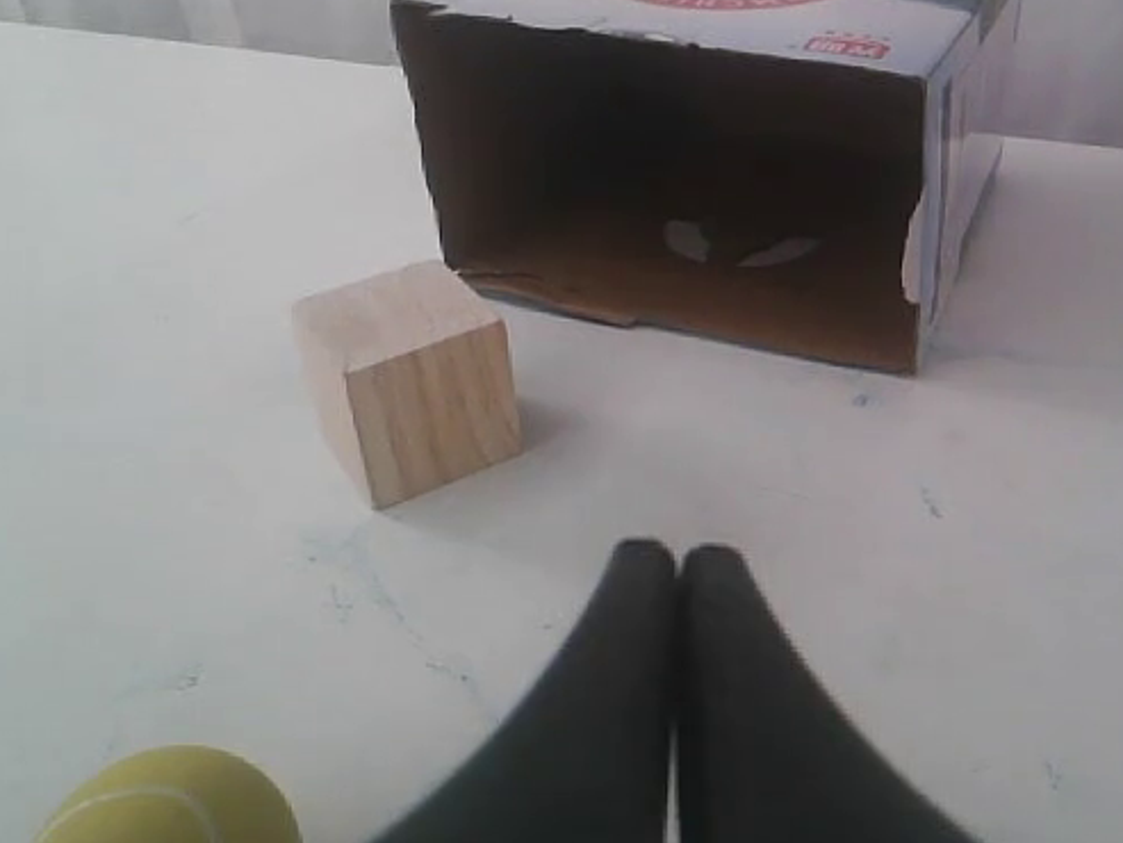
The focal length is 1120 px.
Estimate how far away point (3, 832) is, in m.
0.30
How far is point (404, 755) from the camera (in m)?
0.32
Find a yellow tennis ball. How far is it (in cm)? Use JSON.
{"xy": [183, 835], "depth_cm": 23.8}
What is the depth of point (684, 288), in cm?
53.5
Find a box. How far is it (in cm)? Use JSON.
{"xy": [698, 128], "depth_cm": 68.9}
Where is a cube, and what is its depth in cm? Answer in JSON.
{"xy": [404, 349], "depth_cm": 38.6}
